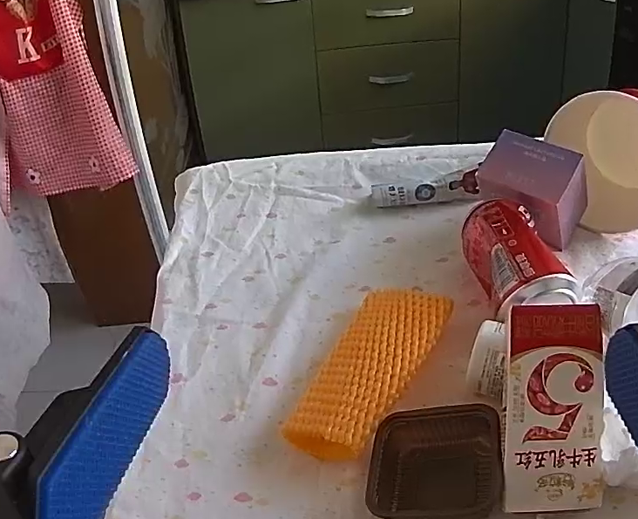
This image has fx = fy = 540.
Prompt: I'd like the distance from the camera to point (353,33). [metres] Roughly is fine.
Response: 1.53m

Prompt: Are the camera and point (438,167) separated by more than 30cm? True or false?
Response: True

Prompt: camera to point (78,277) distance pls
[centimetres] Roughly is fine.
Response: 130cm

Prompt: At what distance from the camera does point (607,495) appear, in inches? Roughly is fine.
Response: 10in

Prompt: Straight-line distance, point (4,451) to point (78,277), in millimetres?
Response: 1359mm

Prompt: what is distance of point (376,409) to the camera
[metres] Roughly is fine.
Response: 0.30m

